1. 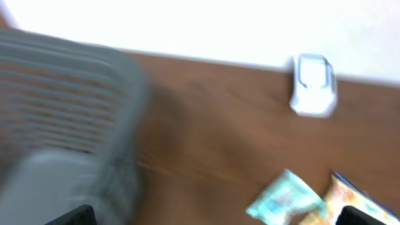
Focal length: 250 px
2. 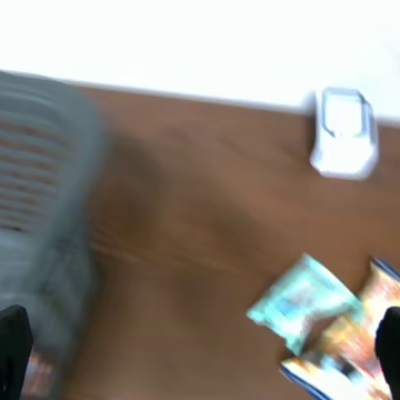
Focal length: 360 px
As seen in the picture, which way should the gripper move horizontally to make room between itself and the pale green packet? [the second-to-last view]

left

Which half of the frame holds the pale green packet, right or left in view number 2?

right

